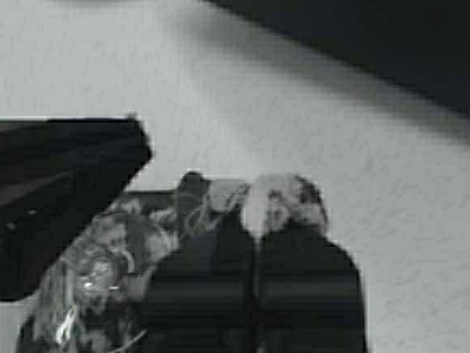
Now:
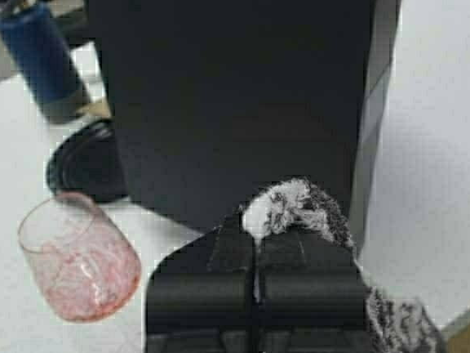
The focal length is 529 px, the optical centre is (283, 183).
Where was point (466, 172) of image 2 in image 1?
out of view
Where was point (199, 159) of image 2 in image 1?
out of view
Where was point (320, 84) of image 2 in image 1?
out of view
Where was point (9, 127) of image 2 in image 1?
out of view
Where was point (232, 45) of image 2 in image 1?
out of view
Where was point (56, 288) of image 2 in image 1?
out of view
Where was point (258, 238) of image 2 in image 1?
moved
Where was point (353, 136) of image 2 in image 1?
out of view
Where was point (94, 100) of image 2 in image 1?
out of view
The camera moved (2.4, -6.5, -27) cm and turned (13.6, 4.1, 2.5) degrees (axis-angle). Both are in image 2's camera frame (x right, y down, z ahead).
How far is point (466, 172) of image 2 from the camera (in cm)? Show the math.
Same point in image 1: out of view, so can't triangulate
Depth ~ 63.9 cm
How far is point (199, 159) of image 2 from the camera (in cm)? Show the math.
Same point in image 1: out of view, so can't triangulate
Depth ~ 50.7 cm
